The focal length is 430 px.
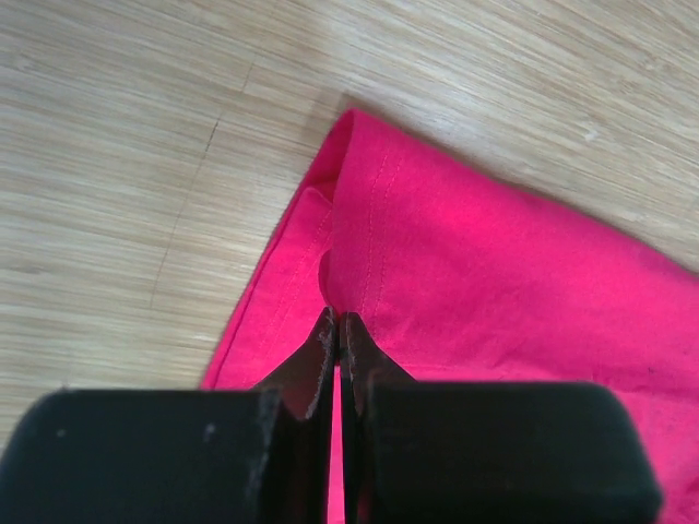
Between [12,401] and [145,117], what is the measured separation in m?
0.187

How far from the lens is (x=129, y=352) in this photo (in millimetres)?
225

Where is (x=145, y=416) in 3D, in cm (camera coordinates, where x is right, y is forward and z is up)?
(-1.6, 3.2, -1.2)

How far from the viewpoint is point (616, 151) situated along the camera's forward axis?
0.650 ft

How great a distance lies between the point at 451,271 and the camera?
228 mm

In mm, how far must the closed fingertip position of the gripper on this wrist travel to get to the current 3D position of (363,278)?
75

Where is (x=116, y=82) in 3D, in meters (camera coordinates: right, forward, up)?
(-0.082, 0.148, 0.063)

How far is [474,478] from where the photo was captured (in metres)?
0.030

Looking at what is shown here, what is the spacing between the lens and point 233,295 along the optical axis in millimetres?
214

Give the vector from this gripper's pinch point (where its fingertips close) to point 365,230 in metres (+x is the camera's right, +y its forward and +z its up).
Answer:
(0.010, 0.055, 0.034)

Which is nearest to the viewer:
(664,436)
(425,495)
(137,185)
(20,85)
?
(425,495)

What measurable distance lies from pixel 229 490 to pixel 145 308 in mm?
203

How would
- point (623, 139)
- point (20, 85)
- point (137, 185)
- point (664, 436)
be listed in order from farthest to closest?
point (664, 436)
point (623, 139)
point (137, 185)
point (20, 85)

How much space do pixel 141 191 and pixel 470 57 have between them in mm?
140

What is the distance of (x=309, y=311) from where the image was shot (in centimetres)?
22.7

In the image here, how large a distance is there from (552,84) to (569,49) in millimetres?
13

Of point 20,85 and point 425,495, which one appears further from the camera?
point 20,85

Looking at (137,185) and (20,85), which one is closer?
(20,85)

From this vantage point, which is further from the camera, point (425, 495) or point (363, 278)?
point (363, 278)

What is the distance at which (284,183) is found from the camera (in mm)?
182

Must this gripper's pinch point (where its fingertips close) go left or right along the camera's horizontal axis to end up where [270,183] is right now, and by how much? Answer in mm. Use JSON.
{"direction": "left", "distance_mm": 30}

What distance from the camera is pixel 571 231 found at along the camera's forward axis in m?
0.221

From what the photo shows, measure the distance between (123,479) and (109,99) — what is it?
0.519 feet

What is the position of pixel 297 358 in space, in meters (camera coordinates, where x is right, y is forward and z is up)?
(-0.012, 0.098, -0.022)

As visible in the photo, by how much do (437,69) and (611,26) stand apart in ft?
0.227

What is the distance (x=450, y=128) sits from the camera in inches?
7.03

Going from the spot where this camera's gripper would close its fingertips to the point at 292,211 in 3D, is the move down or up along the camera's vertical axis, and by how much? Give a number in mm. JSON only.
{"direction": "up", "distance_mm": 42}
